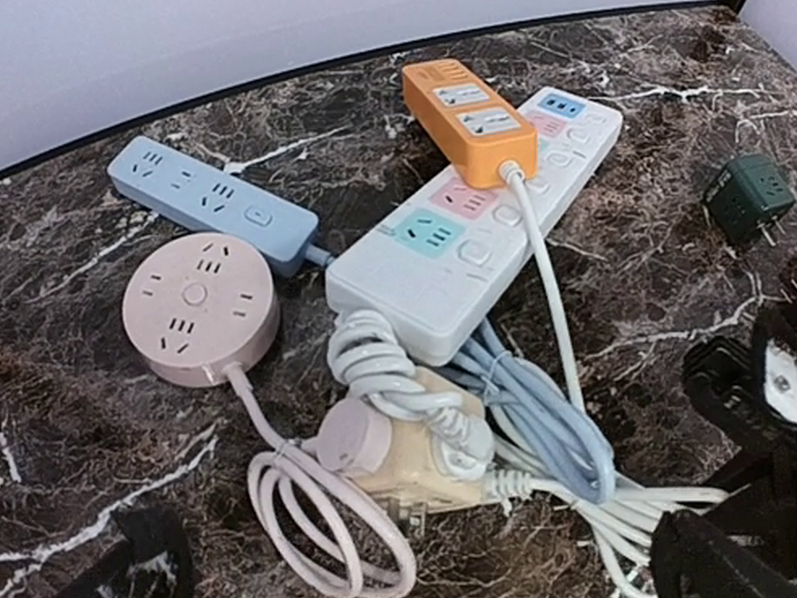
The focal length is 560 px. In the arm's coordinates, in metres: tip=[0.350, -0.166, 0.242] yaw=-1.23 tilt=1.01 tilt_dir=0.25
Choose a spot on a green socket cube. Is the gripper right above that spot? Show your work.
Green socket cube: at (749, 196)
Going straight down, the gripper lands at: (375, 574)
Offset right in the picture ≈ 0.298 m
Offset up in the picture ≈ 0.259 m
Picture right, in the arm's axes = (cos(yaw), sin(yaw)) = (cos(-1.23), sin(-1.23)) = (0.334, -0.942)
Picture up, in the arm's axes = (-sin(yaw), cos(yaw)) = (0.942, 0.334)
Move = offset right · picture right + offset up · picture up = 0.298 · (0.334, -0.942) + 0.259 · (0.942, 0.334) = (0.344, -0.194) m
Goal = tip + move = (0.350, -0.166) + (0.344, -0.194) = (0.694, -0.360) m
Length of the move = √(0.344² + (-0.194)²) = 0.395 m
Lined up (within 0.02 m)? 0.395 ≥ 0.02, so no
